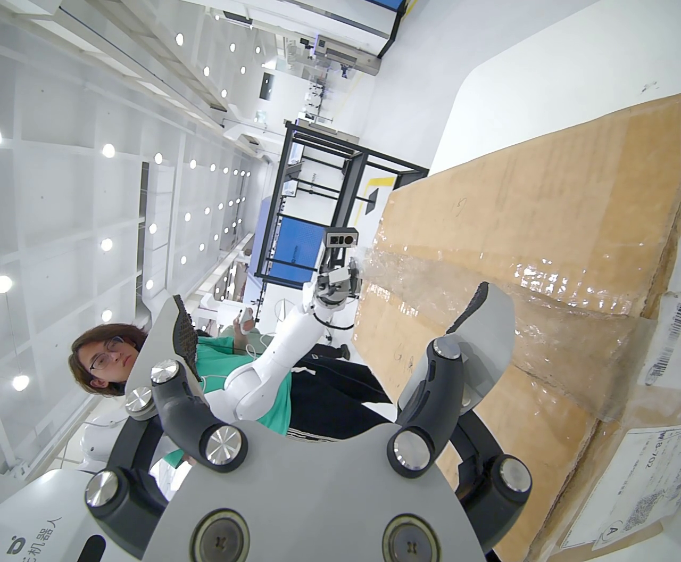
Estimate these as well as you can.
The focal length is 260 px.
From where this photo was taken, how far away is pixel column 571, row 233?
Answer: That's 124 millimetres.
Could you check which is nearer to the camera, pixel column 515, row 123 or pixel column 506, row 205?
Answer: Pixel column 506, row 205 is closest.
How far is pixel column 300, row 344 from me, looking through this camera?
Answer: Estimated at 595 millimetres.
